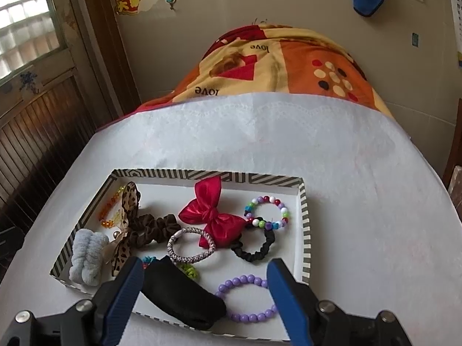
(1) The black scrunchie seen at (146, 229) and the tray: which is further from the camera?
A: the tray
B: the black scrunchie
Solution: A
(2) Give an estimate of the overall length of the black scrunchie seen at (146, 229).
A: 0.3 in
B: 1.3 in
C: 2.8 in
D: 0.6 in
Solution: C
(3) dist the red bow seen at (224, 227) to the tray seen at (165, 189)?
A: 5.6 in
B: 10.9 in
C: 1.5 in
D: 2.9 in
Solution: A
